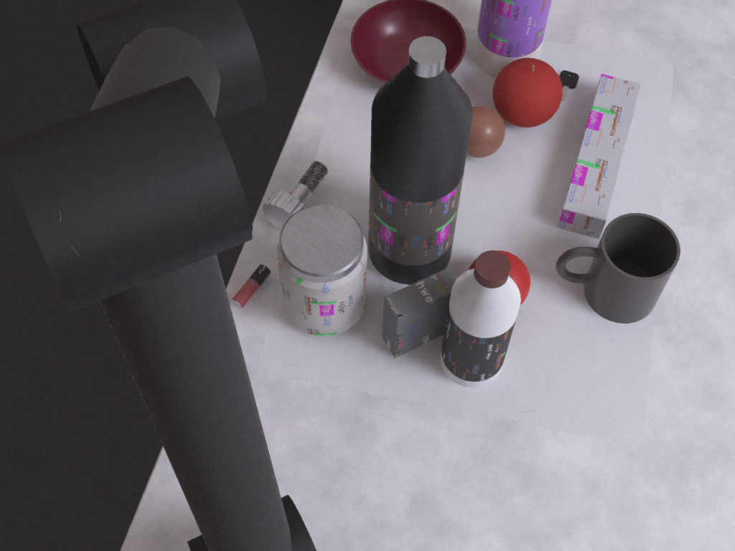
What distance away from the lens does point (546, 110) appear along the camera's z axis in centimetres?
116.6

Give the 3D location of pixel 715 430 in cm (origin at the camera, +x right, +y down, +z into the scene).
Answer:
(33.7, 15.0, 103.5)

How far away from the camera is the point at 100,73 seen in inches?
24.03

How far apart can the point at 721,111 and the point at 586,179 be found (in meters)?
0.216

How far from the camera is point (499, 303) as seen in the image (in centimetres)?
92.6

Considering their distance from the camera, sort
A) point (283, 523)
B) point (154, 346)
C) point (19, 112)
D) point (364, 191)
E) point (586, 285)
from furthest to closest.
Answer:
point (19, 112)
point (364, 191)
point (586, 285)
point (283, 523)
point (154, 346)

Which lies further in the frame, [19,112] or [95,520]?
[19,112]

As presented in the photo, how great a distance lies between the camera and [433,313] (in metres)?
1.024

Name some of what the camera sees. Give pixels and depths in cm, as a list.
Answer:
- bolt (296, 197): 112.1 cm
- bowl (395, 32): 126.6 cm

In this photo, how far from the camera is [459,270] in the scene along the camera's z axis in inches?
44.03

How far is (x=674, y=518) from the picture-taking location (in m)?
0.991

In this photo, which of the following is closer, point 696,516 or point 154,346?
point 154,346

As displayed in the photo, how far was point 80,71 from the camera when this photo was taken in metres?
2.041

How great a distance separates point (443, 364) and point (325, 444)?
14.0 centimetres

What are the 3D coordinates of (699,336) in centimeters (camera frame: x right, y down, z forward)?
(33.6, 6.2, 108.4)

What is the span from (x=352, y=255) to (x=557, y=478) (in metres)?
0.286

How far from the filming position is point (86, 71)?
80.36 inches

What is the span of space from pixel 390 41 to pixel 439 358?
41.2 cm
